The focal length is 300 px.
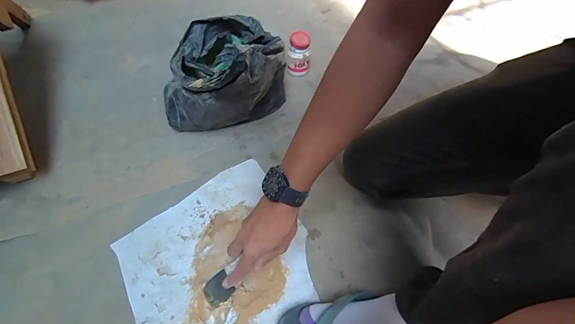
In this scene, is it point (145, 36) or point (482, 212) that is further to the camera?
point (145, 36)

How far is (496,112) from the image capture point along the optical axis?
421mm

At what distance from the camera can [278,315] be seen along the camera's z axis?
46.0 centimetres

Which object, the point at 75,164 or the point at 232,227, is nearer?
the point at 232,227

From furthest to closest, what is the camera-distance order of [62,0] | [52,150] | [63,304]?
[62,0], [52,150], [63,304]

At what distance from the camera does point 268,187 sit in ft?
1.320

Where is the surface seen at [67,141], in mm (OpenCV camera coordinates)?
(-494, -47, 667)

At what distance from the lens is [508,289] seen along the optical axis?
0.671 feet

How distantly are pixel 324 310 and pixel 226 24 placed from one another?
0.608 meters

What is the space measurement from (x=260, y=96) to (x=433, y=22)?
38.6 centimetres

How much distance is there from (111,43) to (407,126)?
0.876m

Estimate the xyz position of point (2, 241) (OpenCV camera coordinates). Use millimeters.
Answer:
(-495, 137, 514)

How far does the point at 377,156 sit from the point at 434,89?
19.38 inches

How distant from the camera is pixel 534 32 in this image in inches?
52.70

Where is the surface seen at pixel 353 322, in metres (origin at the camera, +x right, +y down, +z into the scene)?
(0.090, 0.219, 0.420)

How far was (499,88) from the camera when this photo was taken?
429mm

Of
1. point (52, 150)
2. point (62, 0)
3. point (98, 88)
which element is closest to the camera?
point (52, 150)

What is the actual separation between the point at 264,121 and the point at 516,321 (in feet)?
1.979

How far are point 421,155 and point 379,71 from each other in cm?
19.3

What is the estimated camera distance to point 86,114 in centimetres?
72.8

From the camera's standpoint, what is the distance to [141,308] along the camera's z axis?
45.6 cm

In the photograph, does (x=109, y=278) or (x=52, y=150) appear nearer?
(x=109, y=278)

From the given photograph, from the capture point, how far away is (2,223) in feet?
1.743
